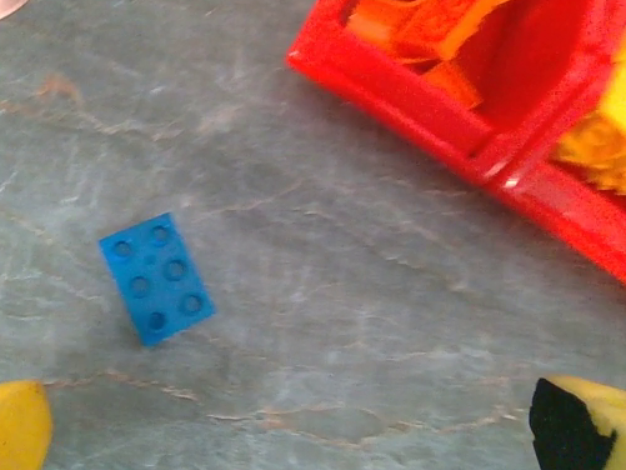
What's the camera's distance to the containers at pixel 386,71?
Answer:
Approximately 231 millimetres.
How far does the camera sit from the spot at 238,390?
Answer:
I'd estimate 220 millimetres.
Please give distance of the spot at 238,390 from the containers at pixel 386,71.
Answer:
~162 millimetres
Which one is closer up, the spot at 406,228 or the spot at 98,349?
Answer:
The spot at 98,349, it seems.
